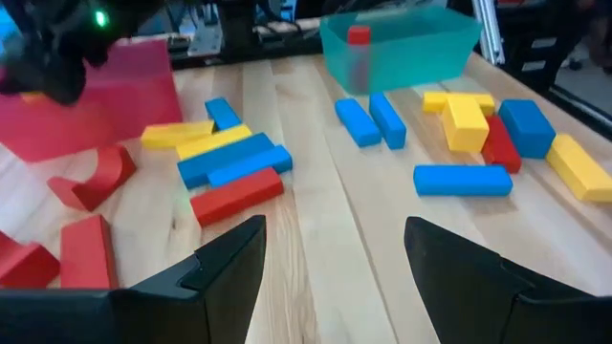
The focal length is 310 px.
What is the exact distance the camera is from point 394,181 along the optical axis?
0.919ft

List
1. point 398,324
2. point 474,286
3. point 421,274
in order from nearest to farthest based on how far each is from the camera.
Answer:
point 474,286
point 421,274
point 398,324

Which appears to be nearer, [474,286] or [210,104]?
[474,286]

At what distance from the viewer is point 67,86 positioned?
26.0 cm

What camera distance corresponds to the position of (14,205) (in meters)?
0.279

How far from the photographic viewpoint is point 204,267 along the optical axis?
0.066m

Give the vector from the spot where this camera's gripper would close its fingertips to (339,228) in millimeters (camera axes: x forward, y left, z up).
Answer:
(134, -14, -23)

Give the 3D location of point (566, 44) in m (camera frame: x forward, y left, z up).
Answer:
(0.550, -0.463, 0.235)

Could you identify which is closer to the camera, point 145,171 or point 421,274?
point 421,274

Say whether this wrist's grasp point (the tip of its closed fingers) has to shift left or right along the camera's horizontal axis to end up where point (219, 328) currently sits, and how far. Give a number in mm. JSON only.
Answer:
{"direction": "left", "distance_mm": 29}

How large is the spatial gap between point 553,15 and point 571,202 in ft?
1.471

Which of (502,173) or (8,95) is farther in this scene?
(8,95)

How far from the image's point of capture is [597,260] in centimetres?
21.2

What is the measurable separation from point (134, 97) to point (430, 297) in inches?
13.49

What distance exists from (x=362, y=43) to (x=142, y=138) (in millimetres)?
267

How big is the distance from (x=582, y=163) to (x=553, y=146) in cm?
2.7

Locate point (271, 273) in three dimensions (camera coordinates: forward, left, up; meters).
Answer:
(0.217, 0.027, -0.069)

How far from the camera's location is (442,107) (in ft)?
1.153

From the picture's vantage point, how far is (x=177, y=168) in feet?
1.011

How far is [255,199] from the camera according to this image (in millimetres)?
262

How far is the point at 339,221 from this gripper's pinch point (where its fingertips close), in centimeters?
14.2

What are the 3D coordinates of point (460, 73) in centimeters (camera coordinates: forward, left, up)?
(41.5, -20.5, 13.7)

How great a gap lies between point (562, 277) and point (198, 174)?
287 millimetres

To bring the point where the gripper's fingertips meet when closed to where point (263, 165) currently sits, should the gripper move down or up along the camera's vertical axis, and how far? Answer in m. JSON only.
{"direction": "up", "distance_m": 0.027}

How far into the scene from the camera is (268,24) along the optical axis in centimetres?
55.3

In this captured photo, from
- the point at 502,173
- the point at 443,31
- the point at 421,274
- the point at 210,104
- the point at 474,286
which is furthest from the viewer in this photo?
the point at 443,31

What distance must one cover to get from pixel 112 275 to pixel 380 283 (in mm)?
184
